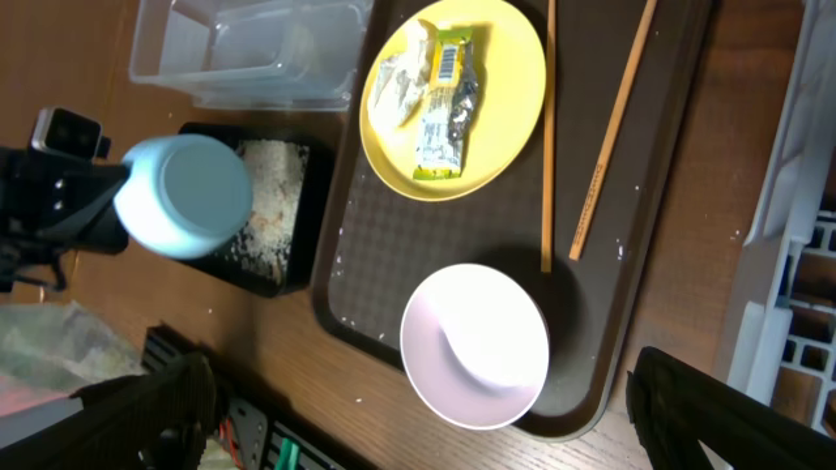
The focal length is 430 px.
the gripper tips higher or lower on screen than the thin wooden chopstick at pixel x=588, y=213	lower
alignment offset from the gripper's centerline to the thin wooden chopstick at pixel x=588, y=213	right: 0.127 meters and down: 0.046 meters
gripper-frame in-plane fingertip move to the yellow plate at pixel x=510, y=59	right: 0.078 meters and up: 0.057 meters
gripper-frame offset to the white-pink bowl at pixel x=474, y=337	right: 0.048 meters, down: 0.152 meters and forward: 0.210 meters
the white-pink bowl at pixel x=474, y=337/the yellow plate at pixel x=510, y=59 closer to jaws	the white-pink bowl
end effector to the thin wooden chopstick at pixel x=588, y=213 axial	0.220 meters
